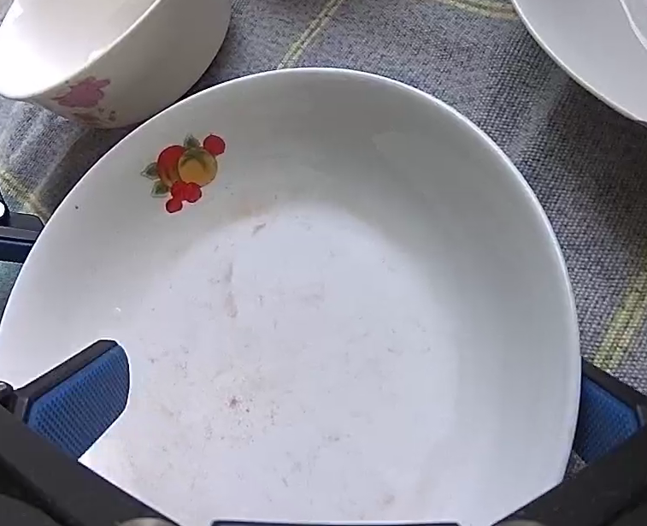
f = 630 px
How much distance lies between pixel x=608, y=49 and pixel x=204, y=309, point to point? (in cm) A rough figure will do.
15 cm.
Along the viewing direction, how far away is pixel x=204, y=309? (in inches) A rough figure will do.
8 in.
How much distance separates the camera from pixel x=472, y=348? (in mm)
152 mm.
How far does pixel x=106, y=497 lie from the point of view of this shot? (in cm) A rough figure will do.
6 cm.
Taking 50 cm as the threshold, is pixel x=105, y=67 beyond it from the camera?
No.
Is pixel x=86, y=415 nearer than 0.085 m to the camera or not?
No.
